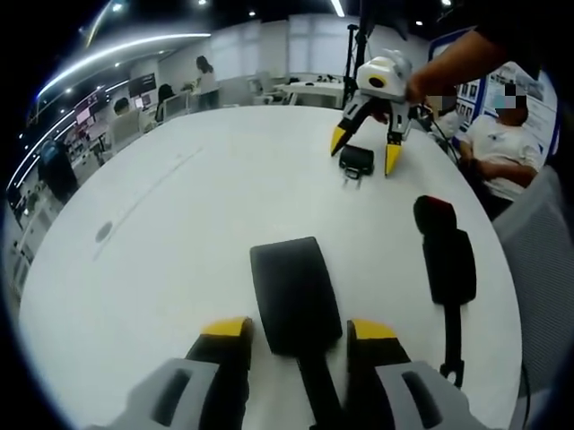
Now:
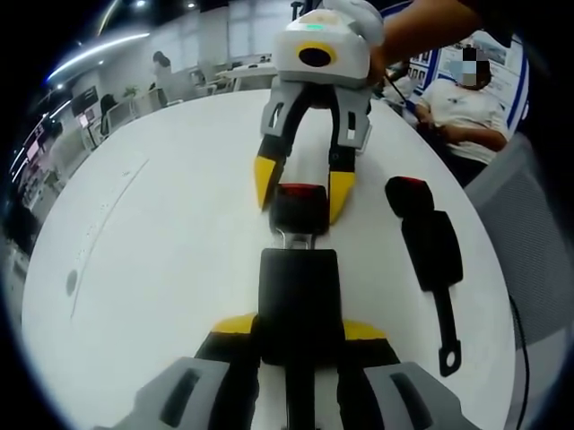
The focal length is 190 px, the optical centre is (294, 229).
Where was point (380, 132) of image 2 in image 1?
[418, 158]
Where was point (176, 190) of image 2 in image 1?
[225, 175]
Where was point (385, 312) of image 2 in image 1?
[394, 310]
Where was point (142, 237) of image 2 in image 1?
[185, 206]
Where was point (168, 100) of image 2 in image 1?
[224, 103]
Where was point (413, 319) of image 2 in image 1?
[421, 325]
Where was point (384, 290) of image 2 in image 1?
[396, 290]
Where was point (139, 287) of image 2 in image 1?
[171, 243]
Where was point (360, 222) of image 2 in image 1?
[385, 228]
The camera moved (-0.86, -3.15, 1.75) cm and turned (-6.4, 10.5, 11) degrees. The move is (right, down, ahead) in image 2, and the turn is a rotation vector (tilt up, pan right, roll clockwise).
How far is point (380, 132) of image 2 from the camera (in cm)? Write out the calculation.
Same point in image 1: (418, 158)
Lens distortion: too large to triangulate
Depth by eye ≈ 33.1 cm
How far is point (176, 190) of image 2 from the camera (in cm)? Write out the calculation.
Same point in image 1: (225, 175)
Lens distortion: too large to triangulate
Depth by eye ≈ 21.3 cm
